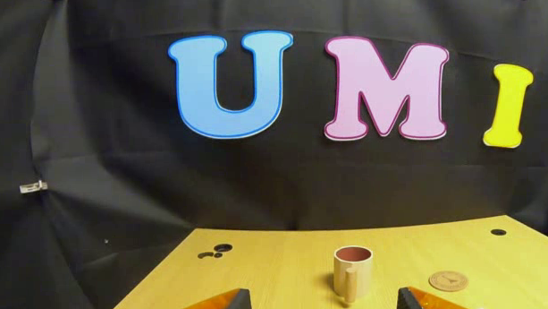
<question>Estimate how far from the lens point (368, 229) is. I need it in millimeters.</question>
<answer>The depth is 835mm.</answer>
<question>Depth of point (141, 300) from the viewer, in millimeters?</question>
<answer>It's about 477mm away.</answer>
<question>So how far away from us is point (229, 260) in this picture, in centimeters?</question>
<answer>Depth: 68.0cm.</answer>
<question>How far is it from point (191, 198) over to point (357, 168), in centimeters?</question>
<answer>It's about 50.1cm.</answer>
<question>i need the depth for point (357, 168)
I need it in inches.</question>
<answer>Somewhere near 30.7in.</answer>
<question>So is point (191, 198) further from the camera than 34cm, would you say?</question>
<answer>yes</answer>
